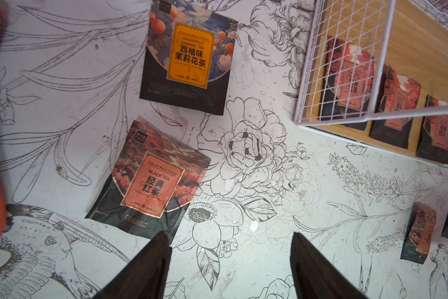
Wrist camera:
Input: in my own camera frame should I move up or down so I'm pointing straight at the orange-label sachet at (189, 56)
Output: up
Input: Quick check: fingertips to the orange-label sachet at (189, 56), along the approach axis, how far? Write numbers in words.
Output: four inches
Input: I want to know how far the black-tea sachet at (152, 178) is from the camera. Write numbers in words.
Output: six inches
